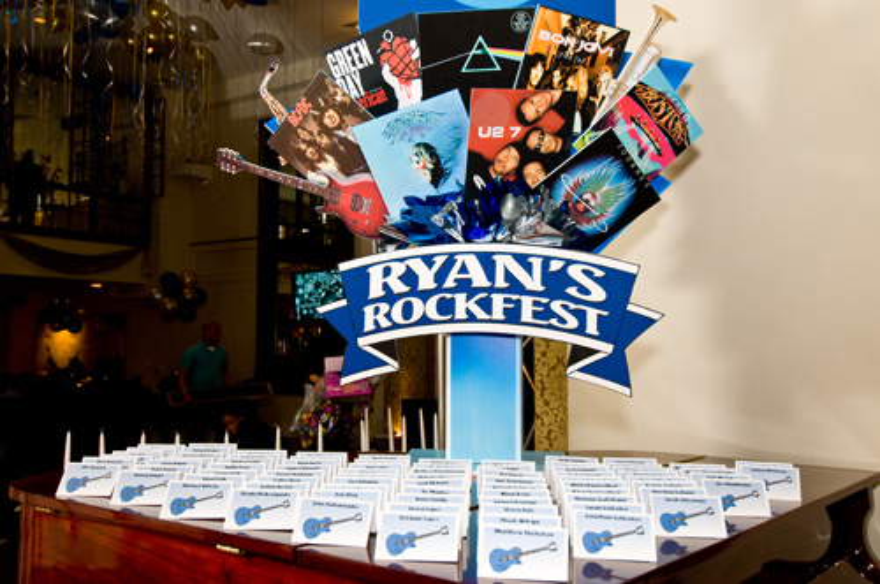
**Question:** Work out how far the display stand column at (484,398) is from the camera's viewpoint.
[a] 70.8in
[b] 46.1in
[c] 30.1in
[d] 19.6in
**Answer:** [a]

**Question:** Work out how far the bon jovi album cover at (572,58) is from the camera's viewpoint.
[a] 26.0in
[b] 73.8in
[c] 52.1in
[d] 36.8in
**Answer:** [b]

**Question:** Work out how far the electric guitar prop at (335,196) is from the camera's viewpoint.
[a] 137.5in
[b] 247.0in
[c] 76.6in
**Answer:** [c]

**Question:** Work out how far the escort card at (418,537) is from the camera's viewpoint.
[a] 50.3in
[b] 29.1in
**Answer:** [a]

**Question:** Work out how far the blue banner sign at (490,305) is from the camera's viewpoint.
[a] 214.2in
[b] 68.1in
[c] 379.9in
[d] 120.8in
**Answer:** [b]

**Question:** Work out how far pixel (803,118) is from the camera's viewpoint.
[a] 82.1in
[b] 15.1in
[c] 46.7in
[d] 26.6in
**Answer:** [a]

